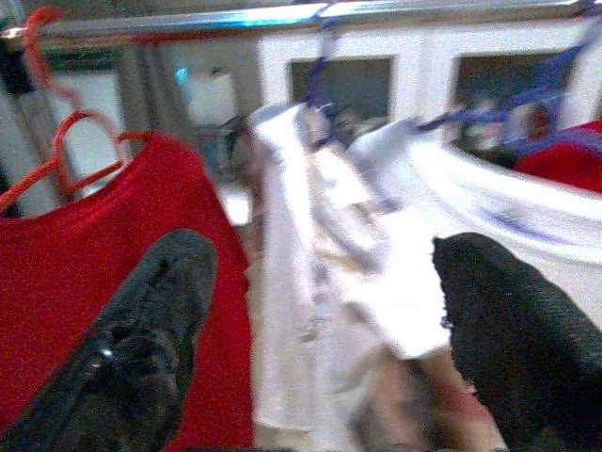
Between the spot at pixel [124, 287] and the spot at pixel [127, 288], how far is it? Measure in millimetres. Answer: 1 millimetre.
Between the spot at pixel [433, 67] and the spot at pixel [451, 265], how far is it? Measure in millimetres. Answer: 834 millimetres.
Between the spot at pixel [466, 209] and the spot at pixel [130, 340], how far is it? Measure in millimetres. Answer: 308 millimetres.
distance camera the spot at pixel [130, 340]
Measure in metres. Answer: 0.062 metres.
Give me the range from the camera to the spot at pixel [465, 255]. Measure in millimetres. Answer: 90 millimetres.
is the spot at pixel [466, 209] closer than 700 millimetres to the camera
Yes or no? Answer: Yes.
